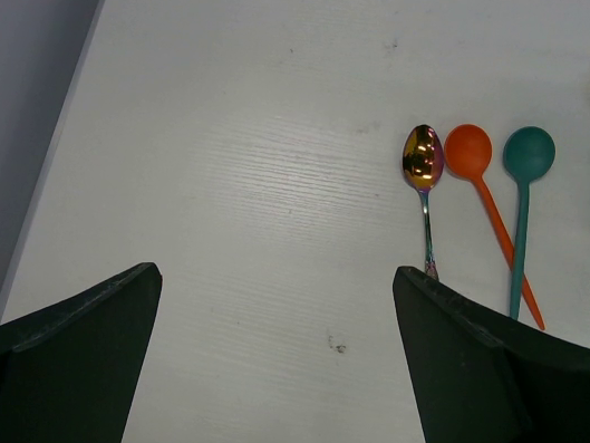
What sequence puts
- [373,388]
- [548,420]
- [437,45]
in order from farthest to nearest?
1. [437,45]
2. [373,388]
3. [548,420]

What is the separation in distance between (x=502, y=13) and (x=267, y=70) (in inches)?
8.71

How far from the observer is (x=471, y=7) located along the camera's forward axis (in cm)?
39.9

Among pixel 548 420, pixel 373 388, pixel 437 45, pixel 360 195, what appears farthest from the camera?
pixel 437 45

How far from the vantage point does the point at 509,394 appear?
72 mm

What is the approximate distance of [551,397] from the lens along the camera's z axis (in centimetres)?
6.0

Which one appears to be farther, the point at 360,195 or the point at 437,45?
the point at 437,45

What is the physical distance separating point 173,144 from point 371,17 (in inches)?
8.51

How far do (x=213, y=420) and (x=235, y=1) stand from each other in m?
0.37

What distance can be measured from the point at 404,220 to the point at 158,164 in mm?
216

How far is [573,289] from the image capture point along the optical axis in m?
0.34

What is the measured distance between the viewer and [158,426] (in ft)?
1.10

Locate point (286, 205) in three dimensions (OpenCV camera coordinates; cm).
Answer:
(-0.8, -1.3, 36.8)

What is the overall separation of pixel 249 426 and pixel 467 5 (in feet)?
1.35

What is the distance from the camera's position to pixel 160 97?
39.5 centimetres

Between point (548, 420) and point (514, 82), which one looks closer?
point (548, 420)

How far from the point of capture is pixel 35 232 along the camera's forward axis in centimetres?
37.5

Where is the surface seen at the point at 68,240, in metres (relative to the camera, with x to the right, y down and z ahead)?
(-0.195, 0.016, 0.371)

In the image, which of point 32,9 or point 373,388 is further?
point 32,9

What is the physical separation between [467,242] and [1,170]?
1.374ft

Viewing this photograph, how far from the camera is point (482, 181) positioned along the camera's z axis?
0.36m

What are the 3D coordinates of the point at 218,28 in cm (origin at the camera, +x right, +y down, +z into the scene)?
(-7.2, -18.1, 40.7)

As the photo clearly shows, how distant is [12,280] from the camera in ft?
1.21
